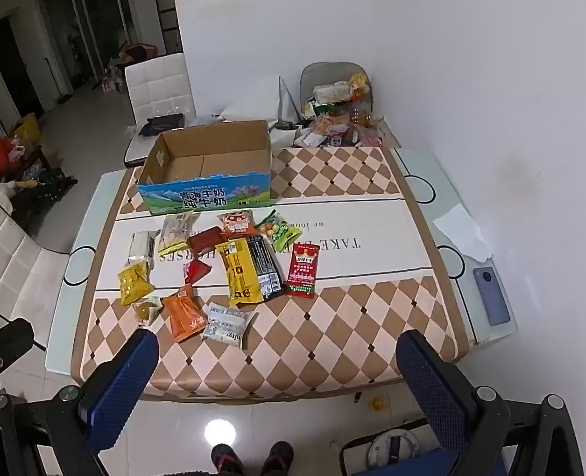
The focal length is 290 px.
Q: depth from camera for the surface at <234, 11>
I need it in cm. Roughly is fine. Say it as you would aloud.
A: one hundred five centimetres
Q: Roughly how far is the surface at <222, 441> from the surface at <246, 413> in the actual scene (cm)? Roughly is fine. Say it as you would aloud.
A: seventeen centimetres
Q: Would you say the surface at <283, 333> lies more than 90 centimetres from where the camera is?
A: no
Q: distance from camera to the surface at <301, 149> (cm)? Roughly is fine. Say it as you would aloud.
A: ninety-seven centimetres
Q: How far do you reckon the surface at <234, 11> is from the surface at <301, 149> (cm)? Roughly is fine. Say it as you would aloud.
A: eighty-five centimetres
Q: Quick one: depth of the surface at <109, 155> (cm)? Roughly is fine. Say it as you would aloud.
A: two hundred eleven centimetres
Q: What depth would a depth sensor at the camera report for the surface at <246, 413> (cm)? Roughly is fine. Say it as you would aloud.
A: one hundred five centimetres
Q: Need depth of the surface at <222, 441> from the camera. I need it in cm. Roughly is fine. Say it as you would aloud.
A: ninety-seven centimetres
